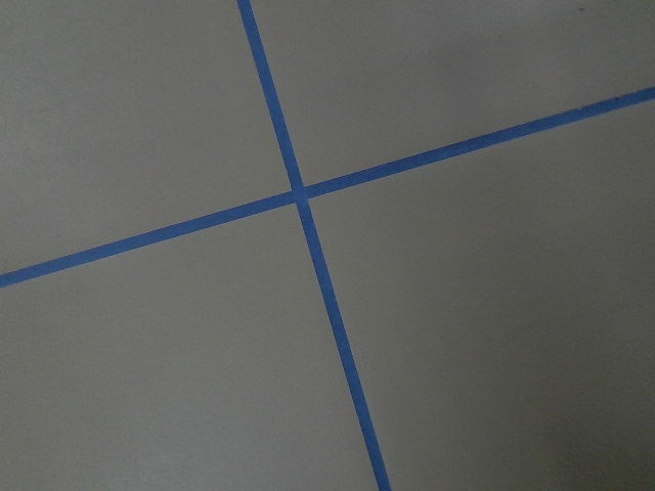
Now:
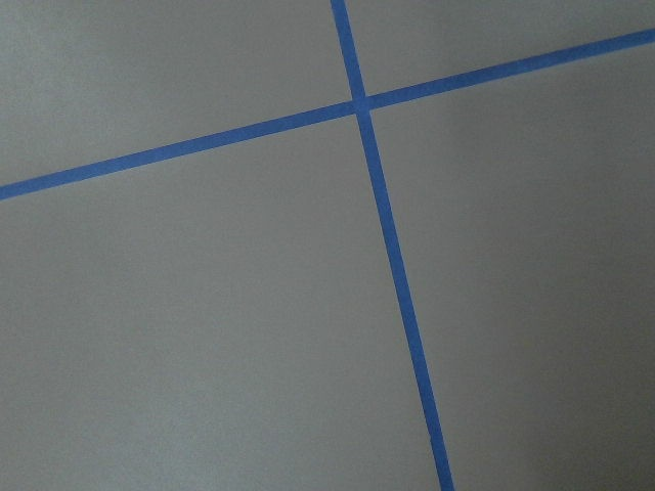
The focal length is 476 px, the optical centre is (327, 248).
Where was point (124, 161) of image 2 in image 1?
[82, 256]
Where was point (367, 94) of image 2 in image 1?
[305, 185]
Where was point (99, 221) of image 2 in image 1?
[61, 313]
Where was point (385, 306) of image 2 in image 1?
[333, 378]
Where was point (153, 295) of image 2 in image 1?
[114, 380]
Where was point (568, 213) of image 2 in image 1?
[494, 283]
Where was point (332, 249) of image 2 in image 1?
[280, 327]
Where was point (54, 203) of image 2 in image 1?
[18, 298]
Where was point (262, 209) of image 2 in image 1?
[214, 294]
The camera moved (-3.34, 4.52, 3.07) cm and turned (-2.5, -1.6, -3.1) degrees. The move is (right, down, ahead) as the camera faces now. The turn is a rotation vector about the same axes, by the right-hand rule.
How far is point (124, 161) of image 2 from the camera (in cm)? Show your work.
Match in image 1: (82, 256)
Lens distortion: small
Without the rotation = (82, 256) rotated by (2.5, 1.6, 3.1) degrees = (99, 223)
Parallax in y = 223 - 161 = 62 px
Pixels from centre = 223 - 248 = -25 px
Depth = (focal length · move down - pixels from centre · move ahead) / parallax = (476 · 4.52 - (-25) · 3.07) / 62 = (2151.52 - (-76.75)) / 62 = 2228.27 / 62 = 35.9 cm
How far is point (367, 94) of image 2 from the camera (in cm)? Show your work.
Match in image 1: (305, 185)
Lens distortion: small
Without the rotation = (305, 185) rotated by (2.5, 1.6, 3.1) degrees = (322, 163)
Parallax in y = 163 - 94 = 69 px
Pixels from centre = 163 - 248 = -85 px
Depth = (focal length · move down - pixels from centre · move ahead) / parallax = (476 · 4.52 - (-85) · 3.07) / 69 = (2151.52 - (-260.95)) / 69 = 2412.47 / 69 = 35.0 cm
